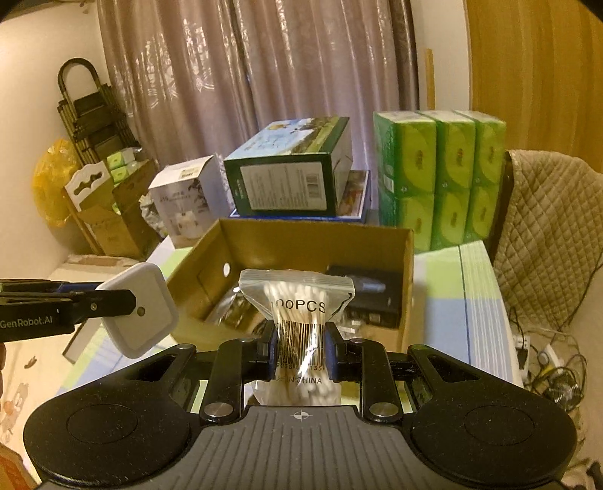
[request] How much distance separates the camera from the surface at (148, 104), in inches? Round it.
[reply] around 57 inches
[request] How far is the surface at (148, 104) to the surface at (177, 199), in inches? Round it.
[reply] around 56 inches
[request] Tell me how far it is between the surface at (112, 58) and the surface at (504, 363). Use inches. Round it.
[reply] around 95 inches
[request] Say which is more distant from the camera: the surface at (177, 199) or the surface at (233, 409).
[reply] the surface at (177, 199)
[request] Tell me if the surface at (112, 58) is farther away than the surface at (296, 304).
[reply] yes
